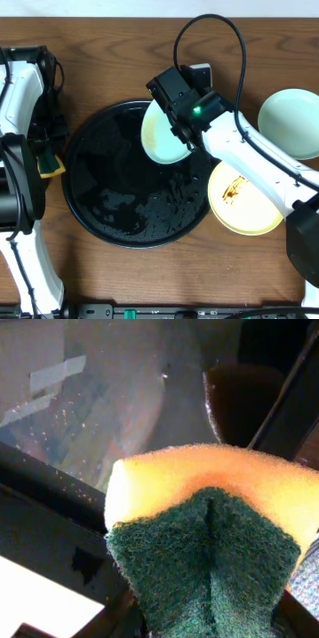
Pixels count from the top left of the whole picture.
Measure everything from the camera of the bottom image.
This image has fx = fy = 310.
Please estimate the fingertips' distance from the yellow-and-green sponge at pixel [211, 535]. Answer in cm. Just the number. 3.5
